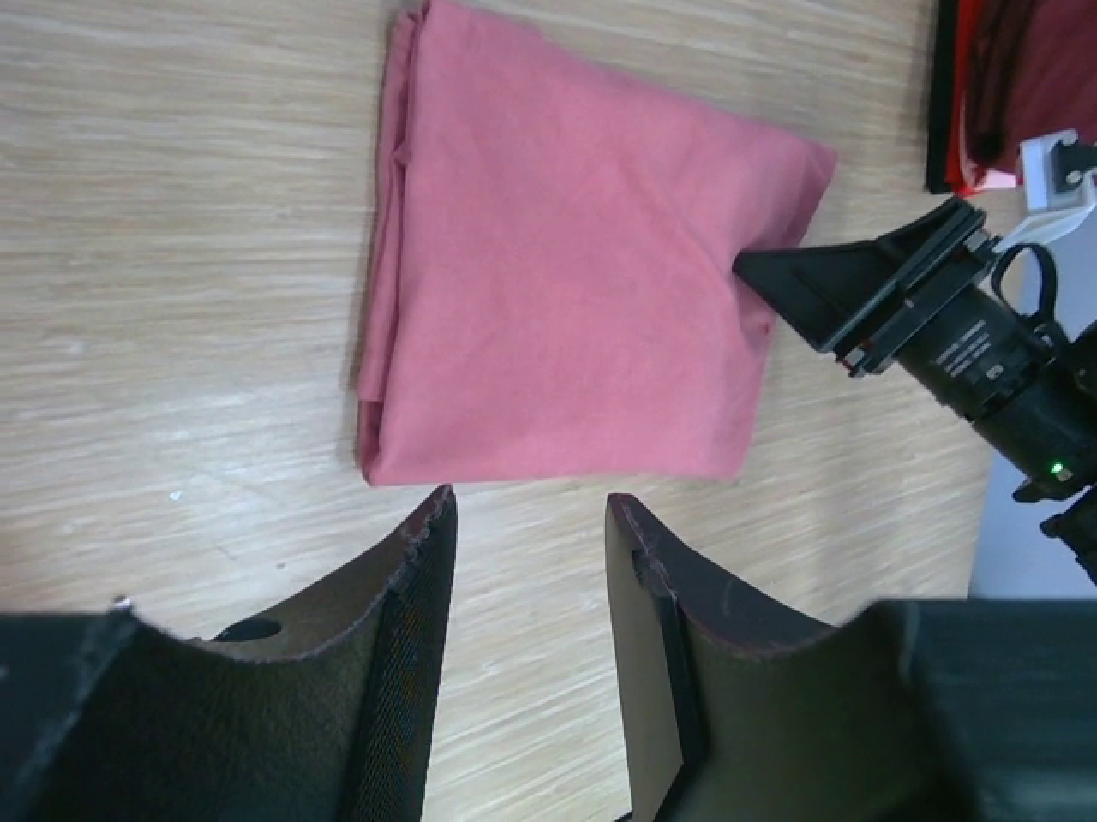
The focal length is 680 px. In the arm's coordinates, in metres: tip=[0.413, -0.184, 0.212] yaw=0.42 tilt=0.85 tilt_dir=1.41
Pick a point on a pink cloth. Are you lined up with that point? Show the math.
Pink cloth: pixel (561, 326)
Going straight down, the gripper lands at: (314, 382)
Offset right in the picture ≈ 0.118 m
Offset up in the picture ≈ 0.023 m
Picture right, in the arm's axes = (cos(yaw), sin(yaw)) = (cos(0.42), sin(0.42)) = (0.913, 0.408)
Picture up, in the arm's axes = (-sin(yaw), cos(yaw)) = (-0.408, 0.913)
Move = offset right * picture right + offset up * picture up = 0.118 * (0.913, 0.408) + 0.023 * (-0.408, 0.913) = (0.098, 0.069) m
Goal = tip + move = (0.413, -0.184) + (0.098, 0.069) = (0.511, -0.115) m
Length of the move = sqrt(0.098^2 + 0.069^2) = 0.120 m
Lined up (within 0.02 m)? 0.120 >= 0.02, so no
